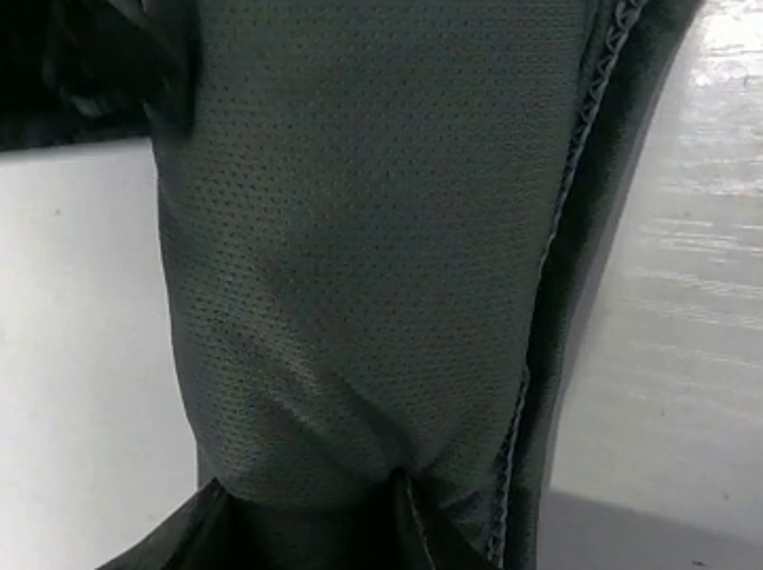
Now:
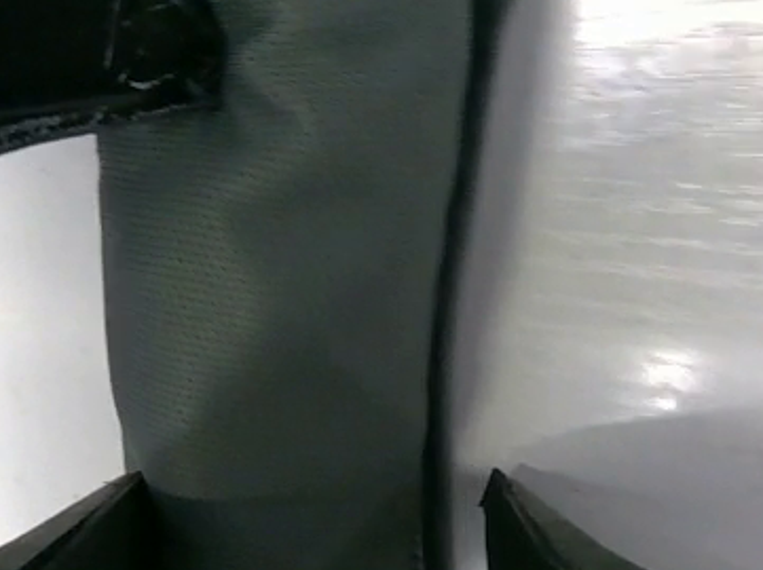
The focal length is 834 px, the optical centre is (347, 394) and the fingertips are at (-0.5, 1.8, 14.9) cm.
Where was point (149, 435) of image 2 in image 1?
[220, 439]
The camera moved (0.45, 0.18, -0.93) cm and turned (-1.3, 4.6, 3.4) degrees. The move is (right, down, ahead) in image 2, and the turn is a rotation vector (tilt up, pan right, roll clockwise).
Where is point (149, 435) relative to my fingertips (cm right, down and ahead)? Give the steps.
Match in image 1: (220, 439)
Lens distortion: too large to triangulate
Estimated depth ≈ 13.8 cm
Right of the camera = (x - centre x) · depth / focal length = (149 - 347) · 13.8 / 834 = -3.3 cm
Down from the camera = (y - centre y) · depth / focal length = (435 - 394) · 13.8 / 834 = 0.7 cm
Offset = (right, down, depth) - fingertips = (-3.3, 0.7, 13.8) - (-0.5, 1.8, 14.9) = (-2.8, -1.1, -1.1) cm
Would closing now pinch that exact spot? maybe
